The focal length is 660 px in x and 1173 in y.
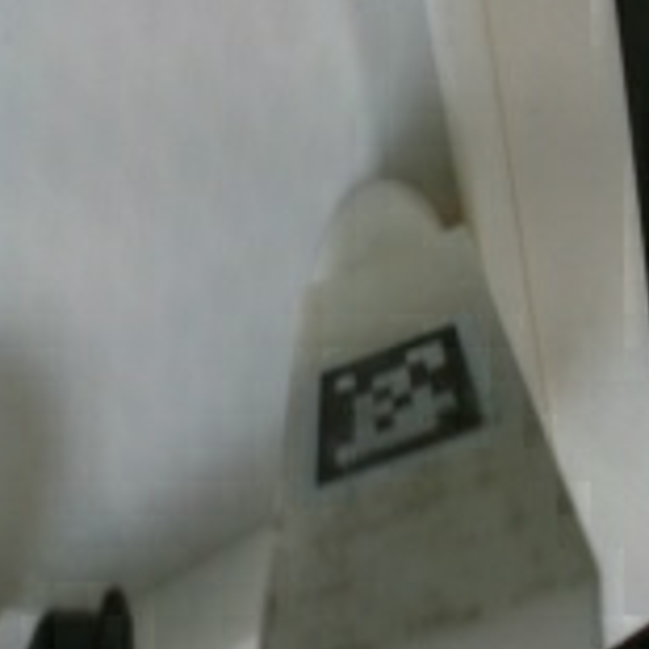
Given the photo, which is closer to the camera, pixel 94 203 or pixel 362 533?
pixel 362 533

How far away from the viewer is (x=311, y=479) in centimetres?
8.2

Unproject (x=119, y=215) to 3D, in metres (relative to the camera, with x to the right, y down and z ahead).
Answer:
(-0.044, -0.013, 0.146)

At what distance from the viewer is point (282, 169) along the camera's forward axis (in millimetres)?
143

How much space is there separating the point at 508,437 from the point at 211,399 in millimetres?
91

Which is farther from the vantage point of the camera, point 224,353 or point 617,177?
point 224,353

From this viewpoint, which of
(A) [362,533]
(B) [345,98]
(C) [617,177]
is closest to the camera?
(A) [362,533]

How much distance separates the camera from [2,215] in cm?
14.6

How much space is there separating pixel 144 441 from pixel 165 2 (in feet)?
0.183

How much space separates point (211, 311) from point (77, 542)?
0.046m

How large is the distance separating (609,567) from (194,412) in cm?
9.1

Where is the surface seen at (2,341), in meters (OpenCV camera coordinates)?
(-0.071, 0.002, 0.151)

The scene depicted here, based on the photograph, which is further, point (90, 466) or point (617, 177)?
point (90, 466)

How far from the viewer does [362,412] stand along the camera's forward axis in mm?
89

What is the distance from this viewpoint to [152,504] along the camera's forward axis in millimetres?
158

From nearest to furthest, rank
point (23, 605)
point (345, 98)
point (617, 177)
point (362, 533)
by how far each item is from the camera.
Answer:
1. point (362, 533)
2. point (617, 177)
3. point (345, 98)
4. point (23, 605)

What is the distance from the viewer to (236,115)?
14.1cm

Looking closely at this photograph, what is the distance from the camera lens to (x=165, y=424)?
0.506ft

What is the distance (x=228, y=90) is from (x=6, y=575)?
0.278ft

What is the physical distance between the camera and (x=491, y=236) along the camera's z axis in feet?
0.390

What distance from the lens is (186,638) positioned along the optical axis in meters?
0.143

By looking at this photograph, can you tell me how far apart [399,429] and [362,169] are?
0.065 metres

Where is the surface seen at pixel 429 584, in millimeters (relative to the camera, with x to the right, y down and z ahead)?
(10, 14, 63)
